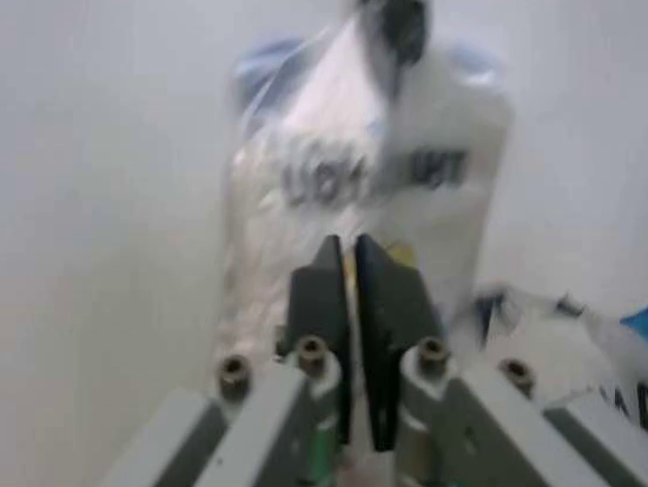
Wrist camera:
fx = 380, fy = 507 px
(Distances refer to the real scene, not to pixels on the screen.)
The direct distance between pixel (x=178, y=106) and pixel (x=372, y=124) works out to 190 millimeters.
Pixel (x=66, y=104) sits 346 millimeters from the camera.
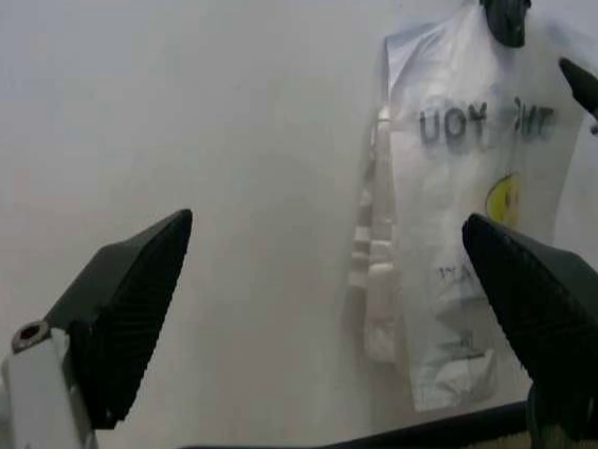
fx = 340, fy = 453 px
The direct distance between pixel (x=456, y=240) and pixel (x=546, y=144) works out to 207 millimeters.
Pixel (x=290, y=5) sits 396 millimeters from the camera.
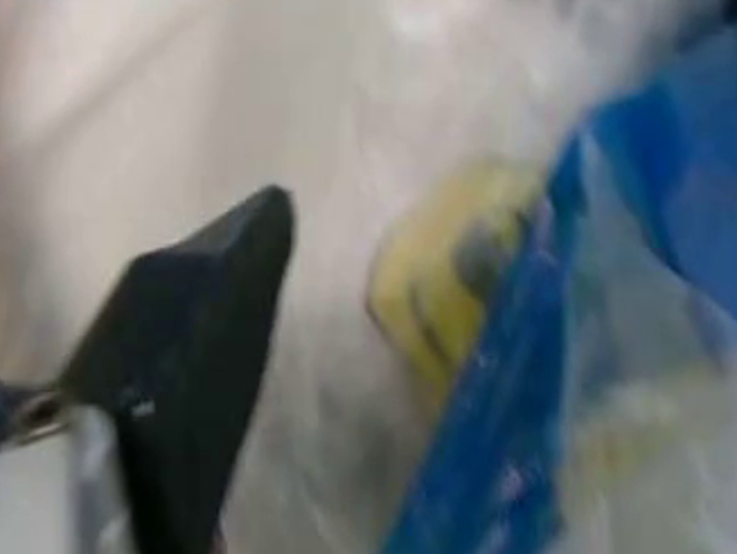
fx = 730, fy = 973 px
The direct distance between pixel (x=636, y=262) and pixel (x=519, y=34) works out to 57 millimeters.
Pixel (x=636, y=262) sits 172 millimeters from the camera.
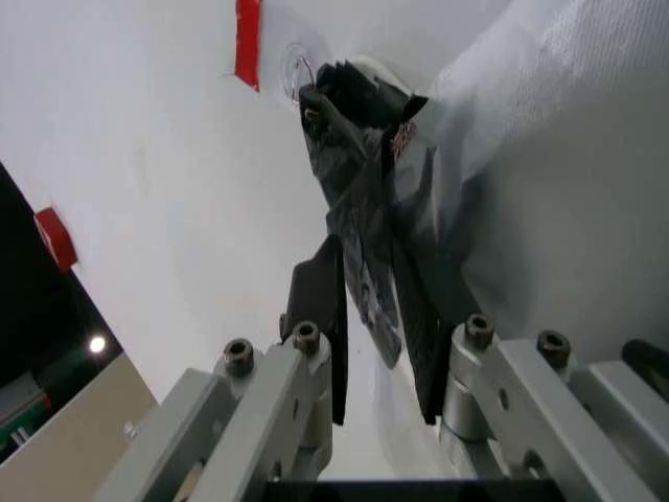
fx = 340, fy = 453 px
The direct distance between pixel (x=115, y=431) and pixel (x=89, y=433) works out to 121 millimeters.
Pixel (x=115, y=431) sits 1884 millimeters from the camera.
